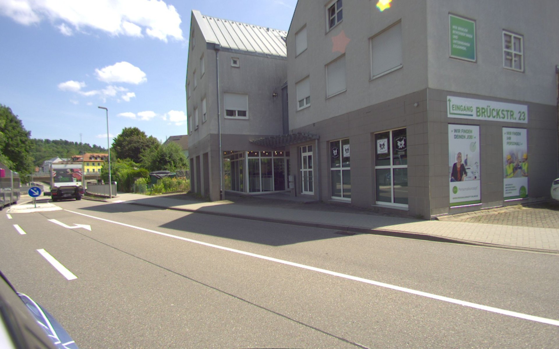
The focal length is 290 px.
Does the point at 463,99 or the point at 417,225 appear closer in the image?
the point at 417,225

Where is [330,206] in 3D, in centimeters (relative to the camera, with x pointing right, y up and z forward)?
(236, -135, 1229)

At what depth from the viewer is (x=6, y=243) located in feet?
24.0

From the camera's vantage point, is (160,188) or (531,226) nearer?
(531,226)

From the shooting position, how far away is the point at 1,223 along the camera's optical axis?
1142 centimetres

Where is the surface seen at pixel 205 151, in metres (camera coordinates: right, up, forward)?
(-4.21, 1.29, 17.47)

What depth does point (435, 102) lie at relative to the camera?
8254 mm

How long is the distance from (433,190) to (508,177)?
368 centimetres

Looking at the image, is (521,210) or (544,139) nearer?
(521,210)

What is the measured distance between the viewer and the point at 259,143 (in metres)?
16.8

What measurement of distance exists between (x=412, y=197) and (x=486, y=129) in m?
3.37

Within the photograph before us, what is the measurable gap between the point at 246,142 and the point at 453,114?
10889 millimetres

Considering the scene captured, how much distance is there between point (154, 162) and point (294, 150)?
3067 cm

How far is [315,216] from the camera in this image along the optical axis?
32.1ft

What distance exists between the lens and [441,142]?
839 cm

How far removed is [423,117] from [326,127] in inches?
193

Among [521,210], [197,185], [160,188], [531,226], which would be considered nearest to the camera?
[531,226]

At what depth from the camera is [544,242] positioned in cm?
570

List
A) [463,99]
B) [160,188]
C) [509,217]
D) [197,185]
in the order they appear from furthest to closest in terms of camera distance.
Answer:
1. [160,188]
2. [197,185]
3. [463,99]
4. [509,217]

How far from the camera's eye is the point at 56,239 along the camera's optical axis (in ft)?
25.7

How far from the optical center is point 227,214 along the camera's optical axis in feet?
38.1

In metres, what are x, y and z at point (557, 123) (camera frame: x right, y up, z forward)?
(10.79, 1.85, 11.12)

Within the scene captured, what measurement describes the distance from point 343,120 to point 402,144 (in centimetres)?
298
